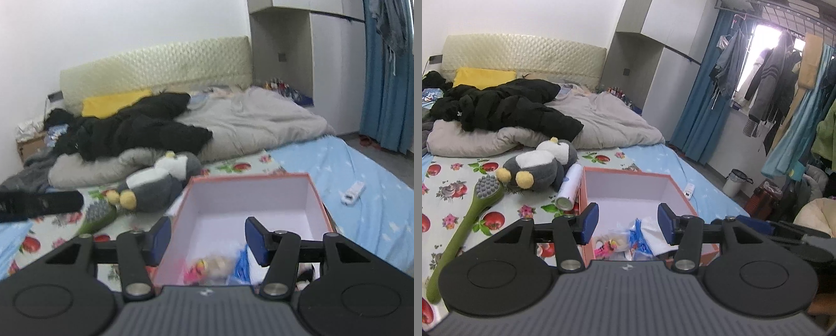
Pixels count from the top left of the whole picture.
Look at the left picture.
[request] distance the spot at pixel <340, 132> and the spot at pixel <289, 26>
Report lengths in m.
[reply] 1.17 meters
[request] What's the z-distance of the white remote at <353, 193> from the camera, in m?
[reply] 0.59 meters
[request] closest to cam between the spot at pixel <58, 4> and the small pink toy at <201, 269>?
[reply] The small pink toy at <201, 269>
